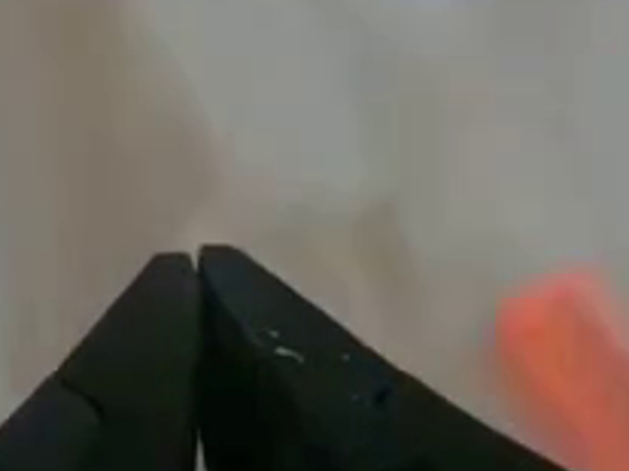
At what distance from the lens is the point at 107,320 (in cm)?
8.5

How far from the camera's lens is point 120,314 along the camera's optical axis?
0.283 feet

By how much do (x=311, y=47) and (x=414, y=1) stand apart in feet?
0.113

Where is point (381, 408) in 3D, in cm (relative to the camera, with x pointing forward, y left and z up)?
(7.3, -0.4, -1.2)

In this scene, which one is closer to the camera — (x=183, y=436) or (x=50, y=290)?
(x=183, y=436)

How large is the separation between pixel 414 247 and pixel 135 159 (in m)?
0.057

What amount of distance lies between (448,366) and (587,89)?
0.088 m

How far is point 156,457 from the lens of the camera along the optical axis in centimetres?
6.3

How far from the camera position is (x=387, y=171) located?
0.681ft

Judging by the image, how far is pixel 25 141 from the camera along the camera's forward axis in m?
0.181

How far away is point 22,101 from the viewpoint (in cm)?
18.5

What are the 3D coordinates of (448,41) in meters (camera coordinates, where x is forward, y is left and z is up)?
(0.236, -0.030, 0.045)

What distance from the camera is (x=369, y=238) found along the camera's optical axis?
0.197 metres

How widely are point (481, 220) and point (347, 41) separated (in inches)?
1.96

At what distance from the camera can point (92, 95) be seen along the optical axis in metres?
0.192

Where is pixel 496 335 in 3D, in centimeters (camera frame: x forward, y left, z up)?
(19.4, -3.2, -1.8)

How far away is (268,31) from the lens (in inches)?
8.59

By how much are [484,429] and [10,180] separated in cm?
12.5

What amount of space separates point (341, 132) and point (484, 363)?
5.4cm
